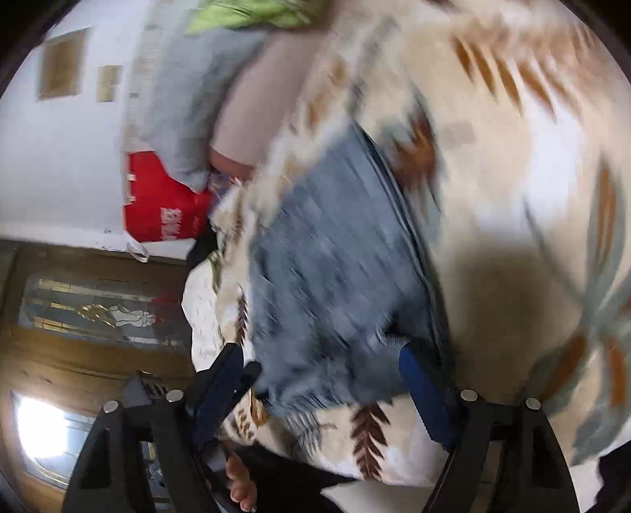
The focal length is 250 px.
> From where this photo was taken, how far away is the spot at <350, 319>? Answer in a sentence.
The spot at <350, 319> has a depth from the camera of 18.7 centimetres.
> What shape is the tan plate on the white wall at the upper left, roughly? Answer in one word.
Rectangular
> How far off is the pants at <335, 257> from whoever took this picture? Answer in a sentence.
Measured from the camera, the pants at <335, 257> are 21.2 centimetres away.
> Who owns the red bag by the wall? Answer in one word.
Unknown
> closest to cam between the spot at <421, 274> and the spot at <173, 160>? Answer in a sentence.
Looking at the spot at <421, 274> and the spot at <173, 160>, what sits nearer the lens is the spot at <421, 274>.
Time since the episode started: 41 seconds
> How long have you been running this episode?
I've been running this episode for 41 seconds.
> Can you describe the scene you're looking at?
I'm looking down at a bed with a cream cover printed with leaves, where a piece of folded denim lies between my two dark gripper fingers. Pillows and a red bag are near a white wall, and a wooden door with decorative glass panels is off to the left.
